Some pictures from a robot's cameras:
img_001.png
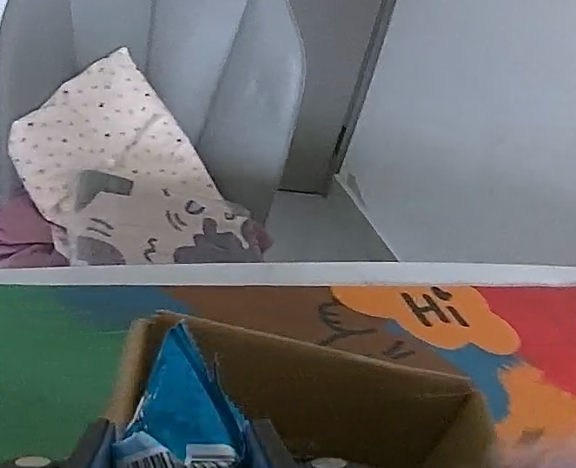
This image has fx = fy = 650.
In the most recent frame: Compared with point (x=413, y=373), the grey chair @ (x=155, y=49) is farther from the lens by 71 cm.
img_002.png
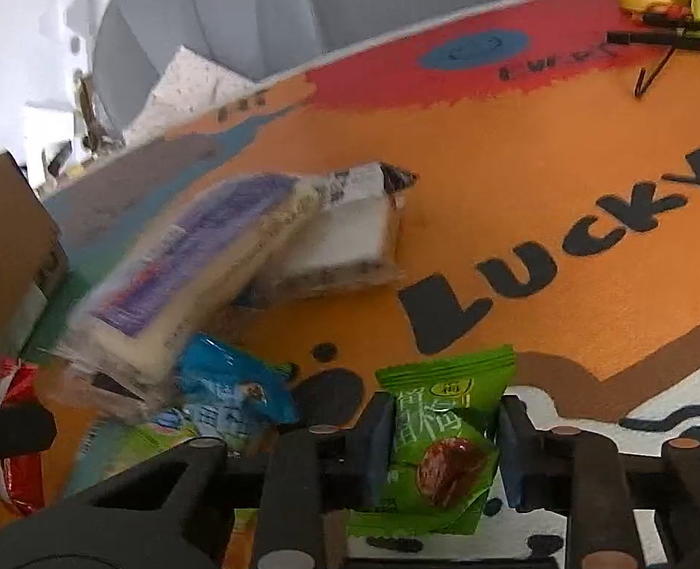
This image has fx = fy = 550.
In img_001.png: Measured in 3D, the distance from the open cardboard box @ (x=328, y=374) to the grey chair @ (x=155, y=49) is 83 cm.
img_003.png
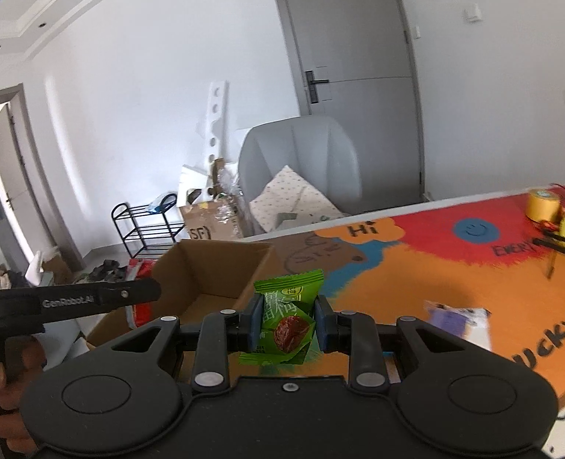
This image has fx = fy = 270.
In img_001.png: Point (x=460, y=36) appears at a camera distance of 171 cm.
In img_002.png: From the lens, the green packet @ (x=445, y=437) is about 13 cm away.
